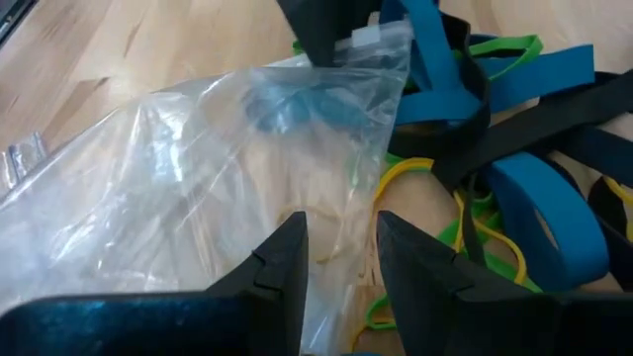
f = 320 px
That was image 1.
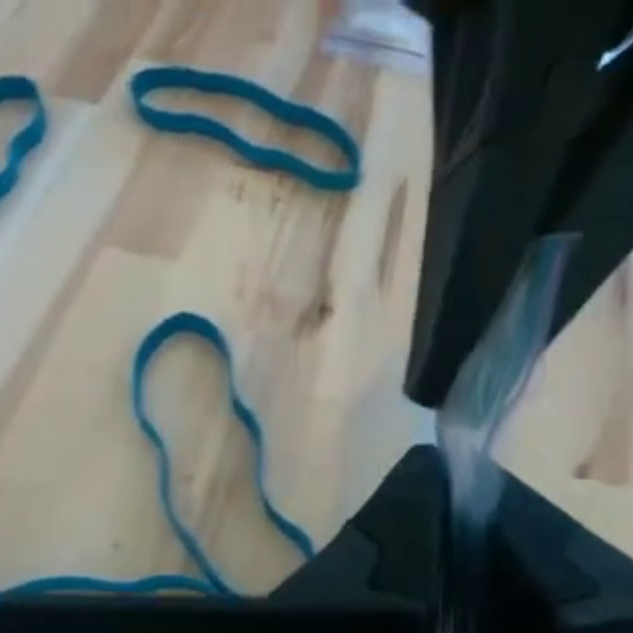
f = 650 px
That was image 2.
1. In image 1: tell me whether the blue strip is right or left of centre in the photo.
Right.
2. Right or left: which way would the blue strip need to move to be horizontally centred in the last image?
Right.
